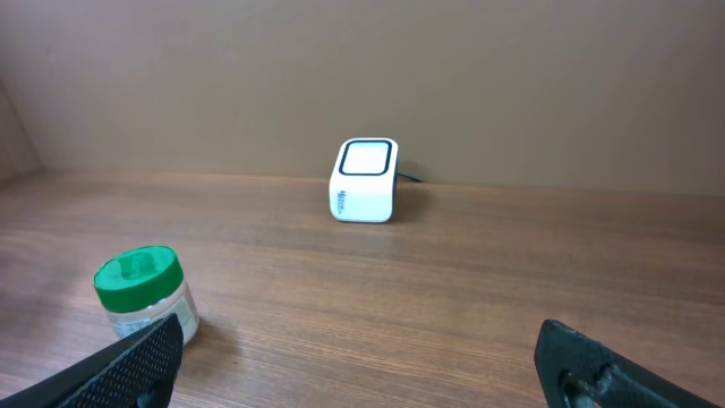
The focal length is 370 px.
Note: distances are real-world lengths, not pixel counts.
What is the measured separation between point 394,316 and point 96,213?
0.557m

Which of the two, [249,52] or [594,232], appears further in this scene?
[249,52]

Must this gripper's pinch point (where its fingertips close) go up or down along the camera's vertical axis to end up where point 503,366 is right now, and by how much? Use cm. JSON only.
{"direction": "down", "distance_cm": 9.7}

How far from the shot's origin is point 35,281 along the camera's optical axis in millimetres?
451

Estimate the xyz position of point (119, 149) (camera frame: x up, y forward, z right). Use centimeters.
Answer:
(11.8, 80.1, -52.6)

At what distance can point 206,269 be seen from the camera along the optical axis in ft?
1.476

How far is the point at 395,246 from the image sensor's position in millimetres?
465

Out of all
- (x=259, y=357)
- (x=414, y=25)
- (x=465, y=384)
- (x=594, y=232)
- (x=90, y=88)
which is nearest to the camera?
(x=465, y=384)

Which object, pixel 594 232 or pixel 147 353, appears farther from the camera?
pixel 594 232

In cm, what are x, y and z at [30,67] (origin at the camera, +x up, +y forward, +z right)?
(28.5, 76.7, -69.3)

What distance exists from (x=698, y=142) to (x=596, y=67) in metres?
0.177

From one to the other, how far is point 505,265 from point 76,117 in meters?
0.908

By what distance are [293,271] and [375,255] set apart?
0.099 metres

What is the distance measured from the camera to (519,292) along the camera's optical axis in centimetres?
37.3

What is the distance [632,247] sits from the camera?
428 millimetres

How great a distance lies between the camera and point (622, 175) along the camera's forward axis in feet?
1.796

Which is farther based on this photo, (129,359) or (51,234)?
(51,234)

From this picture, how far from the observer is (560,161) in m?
0.564

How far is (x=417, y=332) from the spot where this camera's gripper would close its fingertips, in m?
0.260

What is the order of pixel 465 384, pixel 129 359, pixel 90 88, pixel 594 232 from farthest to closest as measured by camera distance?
1. pixel 90 88
2. pixel 594 232
3. pixel 465 384
4. pixel 129 359

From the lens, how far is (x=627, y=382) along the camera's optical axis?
64 mm

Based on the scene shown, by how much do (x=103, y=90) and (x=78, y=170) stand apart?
22.1 centimetres

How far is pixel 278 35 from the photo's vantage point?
0.593 metres

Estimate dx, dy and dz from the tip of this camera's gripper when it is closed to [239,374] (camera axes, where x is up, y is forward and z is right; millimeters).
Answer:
(-109, 211, -100)

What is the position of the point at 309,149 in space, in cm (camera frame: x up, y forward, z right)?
(9.8, 67.3, -9.0)

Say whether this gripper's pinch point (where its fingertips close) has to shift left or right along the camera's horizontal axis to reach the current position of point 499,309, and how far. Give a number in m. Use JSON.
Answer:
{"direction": "right", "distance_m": 0.135}

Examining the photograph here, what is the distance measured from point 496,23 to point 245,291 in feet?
1.567
